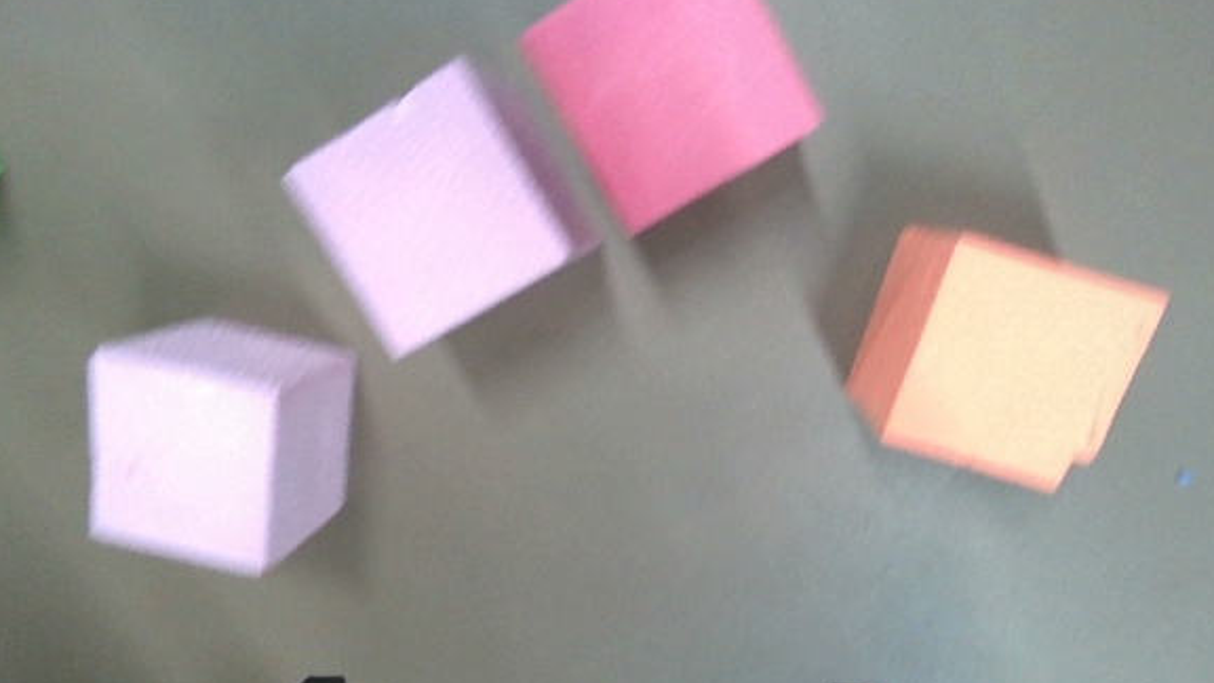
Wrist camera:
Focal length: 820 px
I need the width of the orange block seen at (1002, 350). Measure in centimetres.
About 7.9 cm

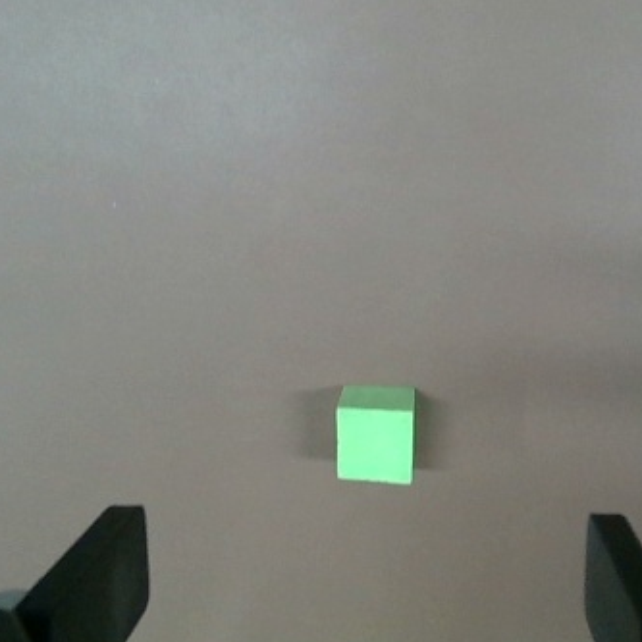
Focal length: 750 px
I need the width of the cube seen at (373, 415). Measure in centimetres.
About 5.8 cm

